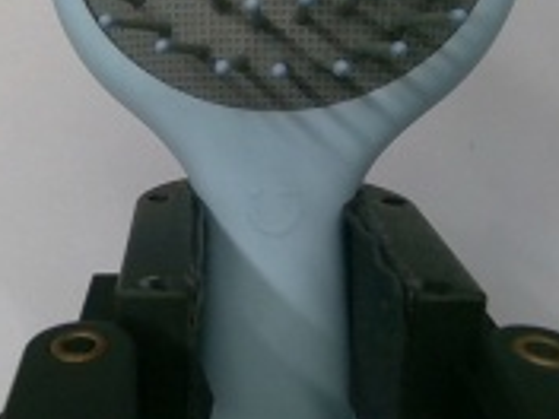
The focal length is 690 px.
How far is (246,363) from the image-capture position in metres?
0.09

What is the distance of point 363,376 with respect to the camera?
85mm

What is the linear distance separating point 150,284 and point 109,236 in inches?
5.36

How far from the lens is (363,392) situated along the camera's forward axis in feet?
0.28

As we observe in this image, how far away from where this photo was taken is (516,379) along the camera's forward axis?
65 mm

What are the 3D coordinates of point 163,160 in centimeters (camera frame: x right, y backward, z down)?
(-3.7, -21.3, -1.5)

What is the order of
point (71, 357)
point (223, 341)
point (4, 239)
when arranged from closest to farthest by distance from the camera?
point (71, 357), point (223, 341), point (4, 239)

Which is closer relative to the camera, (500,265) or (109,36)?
(109,36)

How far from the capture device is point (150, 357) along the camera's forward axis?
0.234 ft

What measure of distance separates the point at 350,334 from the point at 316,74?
0.112ft

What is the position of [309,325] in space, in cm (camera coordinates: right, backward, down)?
(0.3, -8.9, 1.5)

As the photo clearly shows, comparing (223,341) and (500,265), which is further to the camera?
(500,265)

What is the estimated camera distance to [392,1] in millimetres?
92

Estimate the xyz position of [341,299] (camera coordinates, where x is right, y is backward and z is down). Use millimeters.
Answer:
(8, -91, 12)

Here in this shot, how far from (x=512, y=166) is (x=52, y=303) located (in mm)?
142

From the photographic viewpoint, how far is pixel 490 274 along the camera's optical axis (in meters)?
0.20

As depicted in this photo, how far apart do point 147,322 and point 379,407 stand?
28 mm

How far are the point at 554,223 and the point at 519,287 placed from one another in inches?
0.88

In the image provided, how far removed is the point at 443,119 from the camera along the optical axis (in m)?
0.22

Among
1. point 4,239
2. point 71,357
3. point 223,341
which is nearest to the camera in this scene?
point 71,357

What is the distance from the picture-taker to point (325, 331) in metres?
0.09

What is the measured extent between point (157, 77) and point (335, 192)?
28 millimetres

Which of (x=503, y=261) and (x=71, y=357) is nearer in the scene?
(x=71, y=357)
